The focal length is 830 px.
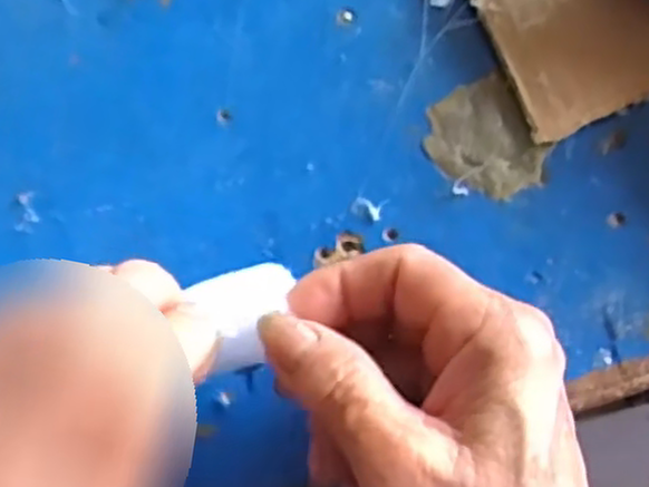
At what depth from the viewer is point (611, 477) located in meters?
0.920

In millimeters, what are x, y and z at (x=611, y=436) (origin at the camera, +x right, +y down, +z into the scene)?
(337, 225, 928)

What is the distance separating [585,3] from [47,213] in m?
0.194

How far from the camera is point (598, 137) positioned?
0.274 metres

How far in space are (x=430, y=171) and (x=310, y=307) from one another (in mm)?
78

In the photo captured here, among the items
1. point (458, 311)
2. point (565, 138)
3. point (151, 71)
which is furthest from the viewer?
point (151, 71)

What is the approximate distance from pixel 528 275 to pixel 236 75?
0.397 ft

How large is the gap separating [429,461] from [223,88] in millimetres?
162

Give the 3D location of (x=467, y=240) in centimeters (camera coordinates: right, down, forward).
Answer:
(4.8, -0.1, 27.4)

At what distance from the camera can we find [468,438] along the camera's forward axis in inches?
7.49

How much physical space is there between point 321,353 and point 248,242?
3.21 inches

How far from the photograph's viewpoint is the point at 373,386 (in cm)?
20.4

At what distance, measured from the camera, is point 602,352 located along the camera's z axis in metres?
0.259

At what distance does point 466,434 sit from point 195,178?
0.143 metres

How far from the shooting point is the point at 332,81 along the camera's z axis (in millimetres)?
292

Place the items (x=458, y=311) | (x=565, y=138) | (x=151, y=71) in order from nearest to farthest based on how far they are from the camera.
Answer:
(x=458, y=311)
(x=565, y=138)
(x=151, y=71)

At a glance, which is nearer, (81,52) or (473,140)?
(473,140)

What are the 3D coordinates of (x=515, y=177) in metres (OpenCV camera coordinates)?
(0.064, -0.022, 0.275)

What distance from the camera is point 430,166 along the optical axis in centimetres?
28.0

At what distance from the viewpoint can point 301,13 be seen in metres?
0.300

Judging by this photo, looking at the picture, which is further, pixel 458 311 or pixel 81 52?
pixel 81 52

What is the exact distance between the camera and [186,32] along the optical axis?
0.304m

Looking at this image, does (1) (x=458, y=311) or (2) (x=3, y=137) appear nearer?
(1) (x=458, y=311)
